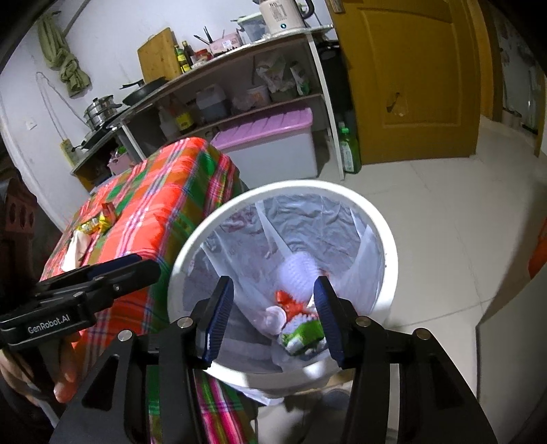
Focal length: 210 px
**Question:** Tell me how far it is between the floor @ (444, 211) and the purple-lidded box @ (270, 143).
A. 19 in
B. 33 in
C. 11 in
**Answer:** B.

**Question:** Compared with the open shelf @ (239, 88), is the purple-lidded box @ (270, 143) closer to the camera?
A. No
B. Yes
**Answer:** B.

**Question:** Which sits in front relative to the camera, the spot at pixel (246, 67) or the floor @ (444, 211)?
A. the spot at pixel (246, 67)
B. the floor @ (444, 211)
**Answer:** B.

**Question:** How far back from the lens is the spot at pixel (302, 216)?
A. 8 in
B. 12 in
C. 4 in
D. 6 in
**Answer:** B.

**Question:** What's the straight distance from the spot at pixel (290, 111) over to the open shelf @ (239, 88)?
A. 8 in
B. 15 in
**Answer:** B.

